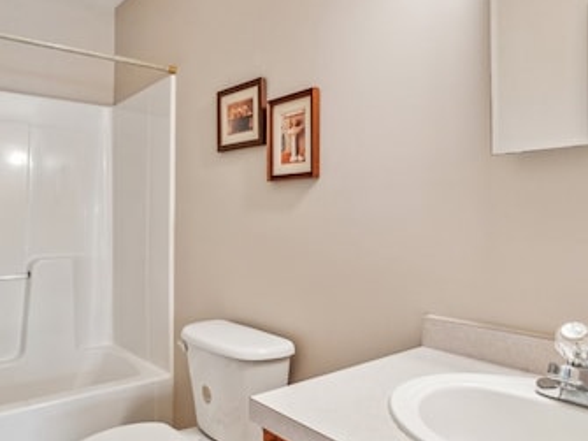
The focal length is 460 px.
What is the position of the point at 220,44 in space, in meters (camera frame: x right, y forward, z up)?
(-0.32, 1.93, 0.72)

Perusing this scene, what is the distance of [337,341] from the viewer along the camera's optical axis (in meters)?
1.41

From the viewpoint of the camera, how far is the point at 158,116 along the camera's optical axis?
7.46 feet

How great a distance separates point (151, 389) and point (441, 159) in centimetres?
163

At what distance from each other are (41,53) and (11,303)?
1416mm

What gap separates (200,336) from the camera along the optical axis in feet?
5.05

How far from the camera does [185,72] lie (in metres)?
2.13

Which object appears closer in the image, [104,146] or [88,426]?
[88,426]

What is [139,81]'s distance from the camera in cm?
251

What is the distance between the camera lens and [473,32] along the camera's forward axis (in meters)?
1.17

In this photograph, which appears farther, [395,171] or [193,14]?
[193,14]

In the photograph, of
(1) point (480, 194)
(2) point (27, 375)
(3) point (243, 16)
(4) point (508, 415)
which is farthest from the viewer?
(2) point (27, 375)

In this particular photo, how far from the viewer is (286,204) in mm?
1603

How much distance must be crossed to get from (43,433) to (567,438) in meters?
1.80

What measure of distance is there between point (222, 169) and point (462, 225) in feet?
3.42

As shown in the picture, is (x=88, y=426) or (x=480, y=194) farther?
(x=88, y=426)

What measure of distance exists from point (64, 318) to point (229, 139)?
1520 millimetres

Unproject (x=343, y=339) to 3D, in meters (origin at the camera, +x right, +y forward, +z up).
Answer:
(0.14, 1.40, -0.37)

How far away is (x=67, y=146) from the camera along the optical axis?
2553mm

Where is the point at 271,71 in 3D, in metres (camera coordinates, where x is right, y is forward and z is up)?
(-0.09, 1.69, 0.53)

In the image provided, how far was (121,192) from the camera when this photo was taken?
259cm

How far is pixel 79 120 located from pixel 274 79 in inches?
59.2

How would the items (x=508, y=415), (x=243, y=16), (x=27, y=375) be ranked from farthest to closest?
1. (x=27, y=375)
2. (x=243, y=16)
3. (x=508, y=415)
